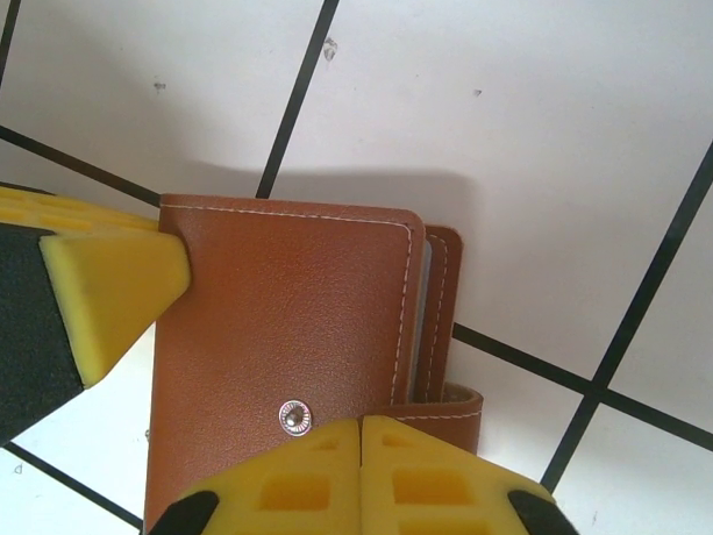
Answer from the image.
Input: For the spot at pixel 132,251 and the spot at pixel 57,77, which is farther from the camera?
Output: spot at pixel 57,77
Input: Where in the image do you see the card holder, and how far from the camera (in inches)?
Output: 282,327, 4.3 in
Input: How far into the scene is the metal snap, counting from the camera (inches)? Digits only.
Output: 4.3
